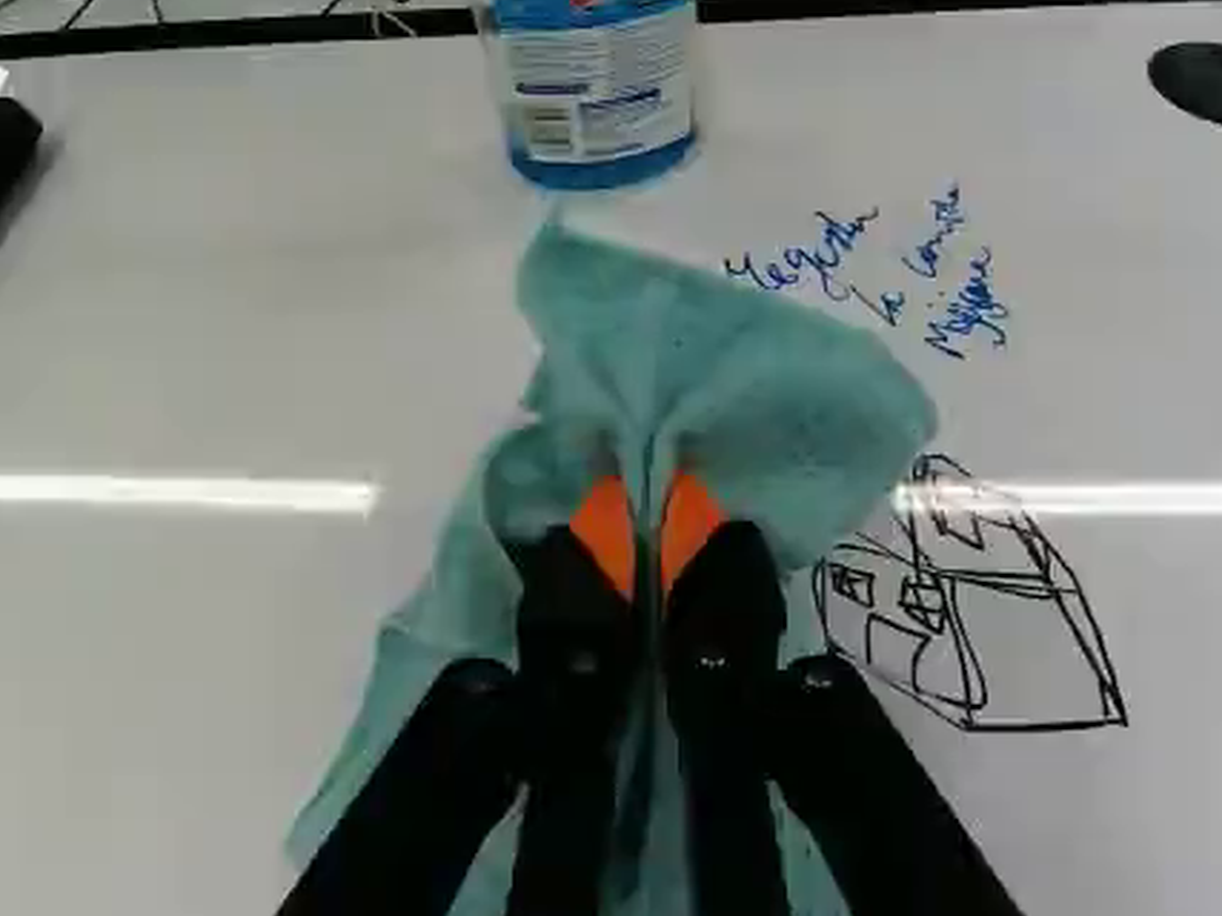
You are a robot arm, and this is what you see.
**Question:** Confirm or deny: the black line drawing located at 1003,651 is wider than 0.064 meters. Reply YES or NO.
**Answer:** YES.

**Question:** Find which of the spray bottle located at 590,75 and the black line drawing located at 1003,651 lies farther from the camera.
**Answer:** The spray bottle.

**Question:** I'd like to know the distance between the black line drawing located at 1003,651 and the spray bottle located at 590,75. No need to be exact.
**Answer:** 31 centimeters.

